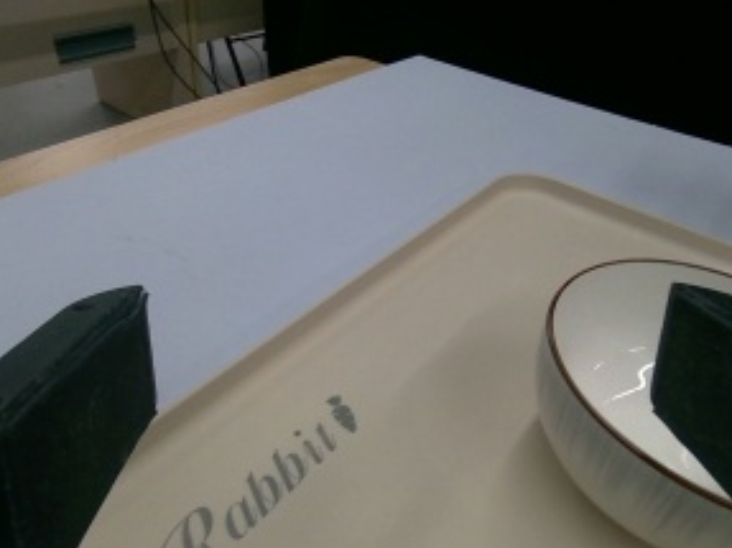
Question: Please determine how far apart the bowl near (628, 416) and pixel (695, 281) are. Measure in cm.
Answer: About 6.2 cm.

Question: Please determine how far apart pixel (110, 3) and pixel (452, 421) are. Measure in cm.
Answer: About 140.7 cm.

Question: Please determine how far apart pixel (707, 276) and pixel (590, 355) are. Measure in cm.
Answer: About 5.9 cm.

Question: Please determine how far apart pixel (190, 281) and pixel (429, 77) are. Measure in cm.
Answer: About 40.2 cm.

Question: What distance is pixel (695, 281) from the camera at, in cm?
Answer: About 23.2 cm.

